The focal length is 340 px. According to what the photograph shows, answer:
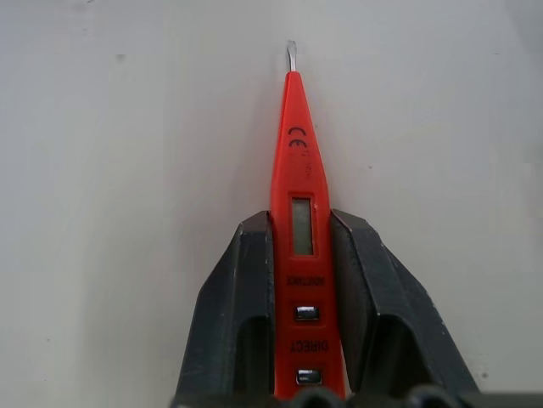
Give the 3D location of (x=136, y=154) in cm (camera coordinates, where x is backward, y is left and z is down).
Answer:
(-11.4, 4.6, -1.7)

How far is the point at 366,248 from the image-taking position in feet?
0.24

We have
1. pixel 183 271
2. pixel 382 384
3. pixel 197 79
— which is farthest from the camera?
pixel 197 79

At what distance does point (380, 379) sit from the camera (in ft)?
0.21

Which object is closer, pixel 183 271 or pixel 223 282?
pixel 223 282

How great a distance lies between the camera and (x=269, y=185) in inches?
4.22

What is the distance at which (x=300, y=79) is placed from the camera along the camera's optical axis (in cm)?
11.4

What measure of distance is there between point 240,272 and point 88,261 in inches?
2.34

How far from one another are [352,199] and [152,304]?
0.07 m

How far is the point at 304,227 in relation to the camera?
0.09 metres

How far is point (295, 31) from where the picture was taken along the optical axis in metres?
0.14

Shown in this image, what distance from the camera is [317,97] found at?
12.3 cm

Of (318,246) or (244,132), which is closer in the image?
(318,246)

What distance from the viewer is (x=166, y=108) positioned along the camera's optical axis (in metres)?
0.12

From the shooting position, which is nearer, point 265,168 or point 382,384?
point 382,384

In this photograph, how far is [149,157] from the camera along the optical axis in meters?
0.11

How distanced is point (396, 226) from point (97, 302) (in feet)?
0.30

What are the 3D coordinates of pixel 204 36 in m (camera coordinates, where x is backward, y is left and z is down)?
(-0.134, 0.027, -0.068)

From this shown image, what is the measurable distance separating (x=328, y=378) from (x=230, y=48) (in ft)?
0.39

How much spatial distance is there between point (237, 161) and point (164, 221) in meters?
0.03

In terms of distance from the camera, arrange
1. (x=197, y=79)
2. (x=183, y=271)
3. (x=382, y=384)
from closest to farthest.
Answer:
(x=382, y=384) < (x=183, y=271) < (x=197, y=79)

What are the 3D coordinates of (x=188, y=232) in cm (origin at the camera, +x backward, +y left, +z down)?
(-10.4, 2.5, 0.8)
